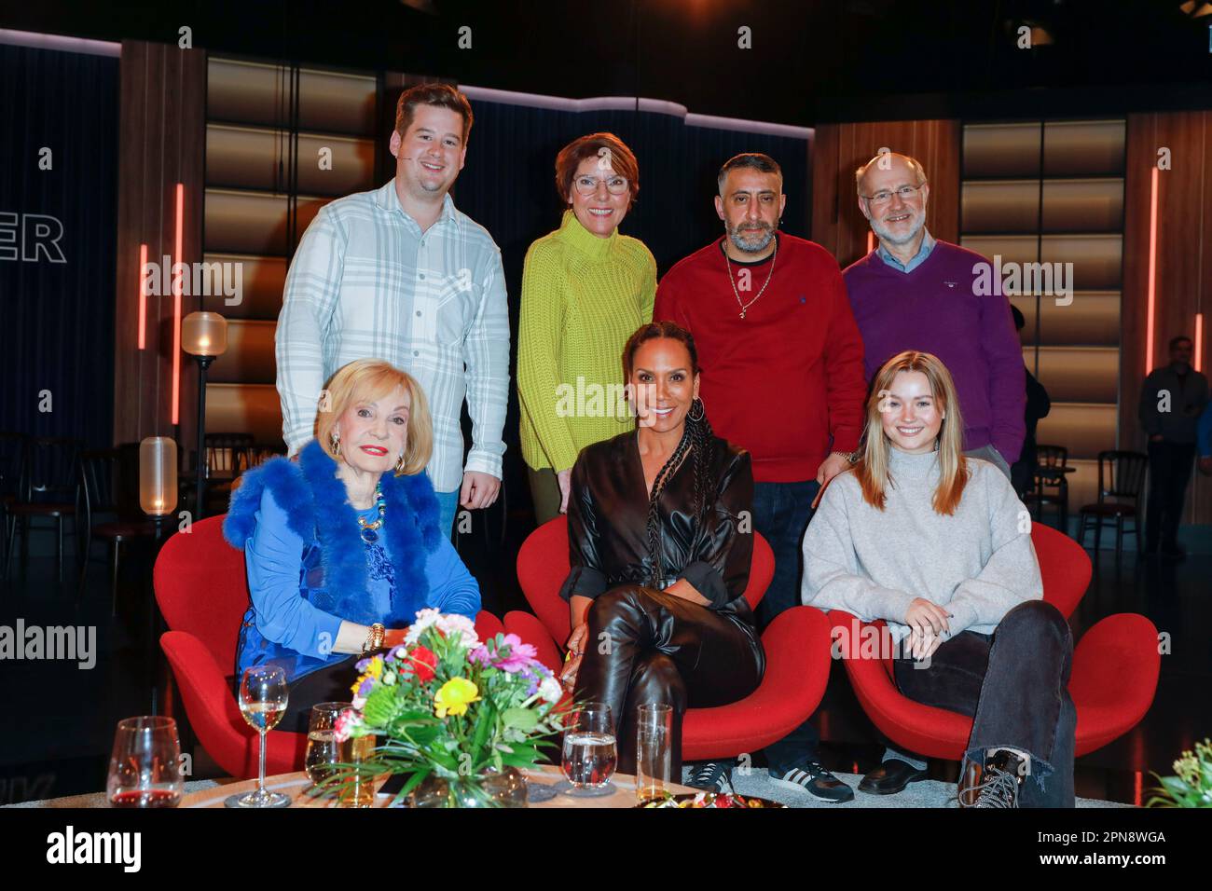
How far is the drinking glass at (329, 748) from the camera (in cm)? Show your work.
Opposite edges: (330, 702), (320, 782)
Actual span ≈ 12.3 cm
Span in the image = √((330 − 320)² + (782 − 702)²) = 81 px
Focal length ≈ 1120 px
Depth = focal length × actual span ÷ span in the image = 1120 × 12.3 ÷ 81 = 170.1 cm
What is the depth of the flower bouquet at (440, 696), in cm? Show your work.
Opposite edges: (338, 716), (566, 716)
Actual span ≈ 32.6 cm
Span in the image = 566 − 338 = 228 px
Depth = focal length × actual span ÷ span in the image = 1120 × 32.6 ÷ 228 = 160.1 cm
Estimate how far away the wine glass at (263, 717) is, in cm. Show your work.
Opposite edges: (257, 666), (257, 807)
Actual span ≈ 23.3 cm
Span in the image = 807 − 666 = 141 px
Depth = focal length × actual span ÷ span in the image = 1120 × 23.3 ÷ 141 = 185.1 cm
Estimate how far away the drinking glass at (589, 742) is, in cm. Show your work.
Opposite edges: (589, 702), (589, 793)
Actual span ≈ 14.2 cm
Span in the image = 793 − 702 = 91 px
Depth = focal length × actual span ÷ span in the image = 1120 × 14.2 ÷ 91 = 174.8 cm
